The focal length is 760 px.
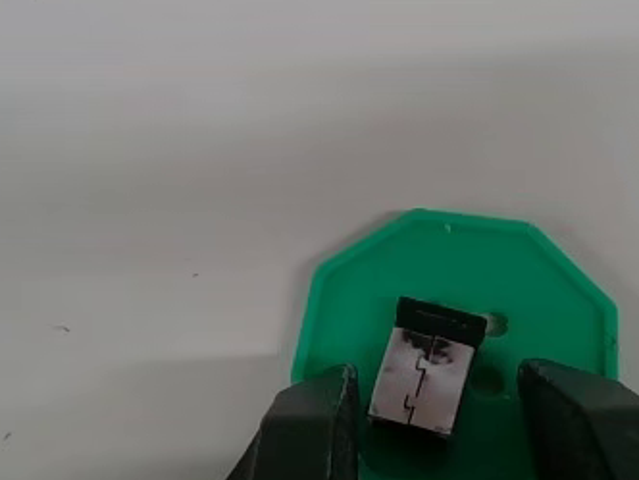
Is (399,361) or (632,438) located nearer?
(632,438)

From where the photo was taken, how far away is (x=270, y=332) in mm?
114

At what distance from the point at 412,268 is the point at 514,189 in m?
0.02

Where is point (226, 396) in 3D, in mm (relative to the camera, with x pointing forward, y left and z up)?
(109, 13, -23)

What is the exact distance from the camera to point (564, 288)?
111 millimetres

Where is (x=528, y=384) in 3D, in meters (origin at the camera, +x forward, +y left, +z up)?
(0.093, -0.026, -0.018)

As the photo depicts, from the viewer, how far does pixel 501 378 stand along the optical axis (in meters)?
0.10

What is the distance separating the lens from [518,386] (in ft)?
0.33

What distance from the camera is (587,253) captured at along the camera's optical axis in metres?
0.12

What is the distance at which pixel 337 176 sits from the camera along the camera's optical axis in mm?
130

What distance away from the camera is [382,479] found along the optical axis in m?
0.10

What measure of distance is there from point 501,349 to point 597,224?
29 millimetres

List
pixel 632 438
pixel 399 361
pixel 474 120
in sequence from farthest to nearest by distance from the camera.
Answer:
1. pixel 474 120
2. pixel 399 361
3. pixel 632 438

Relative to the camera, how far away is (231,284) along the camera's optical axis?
120mm

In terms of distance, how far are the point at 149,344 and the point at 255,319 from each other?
16 mm

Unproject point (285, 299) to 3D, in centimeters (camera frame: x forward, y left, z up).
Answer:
(11.7, 0.5, -0.9)

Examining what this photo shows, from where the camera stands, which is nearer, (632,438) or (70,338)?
(632,438)

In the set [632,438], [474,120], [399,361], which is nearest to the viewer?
[632,438]

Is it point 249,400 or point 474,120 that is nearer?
point 249,400

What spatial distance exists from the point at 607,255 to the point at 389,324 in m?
0.04

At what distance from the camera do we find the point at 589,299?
109 mm

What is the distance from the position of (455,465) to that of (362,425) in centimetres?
1.4
